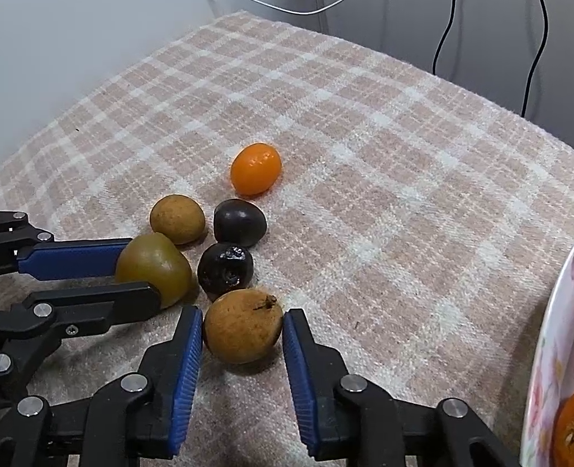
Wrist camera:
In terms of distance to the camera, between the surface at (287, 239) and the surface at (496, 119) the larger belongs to the surface at (496, 119).
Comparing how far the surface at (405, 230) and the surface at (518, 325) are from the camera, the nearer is the surface at (518, 325).
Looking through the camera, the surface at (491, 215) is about 15.4 centimeters away.
